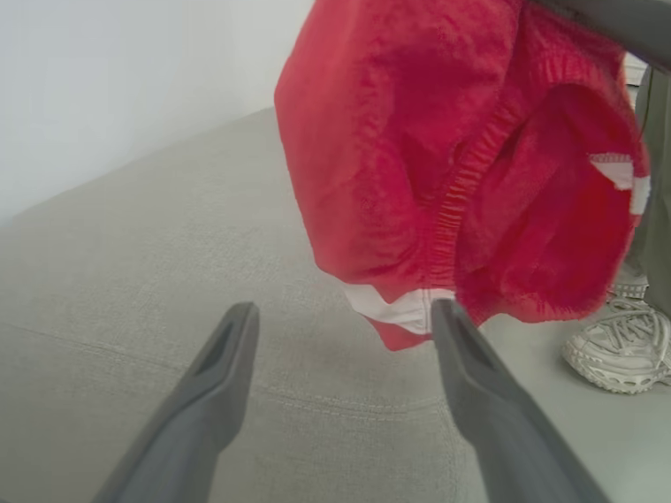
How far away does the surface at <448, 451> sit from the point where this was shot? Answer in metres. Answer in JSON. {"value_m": 0.31}
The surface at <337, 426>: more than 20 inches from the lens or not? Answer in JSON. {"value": false}
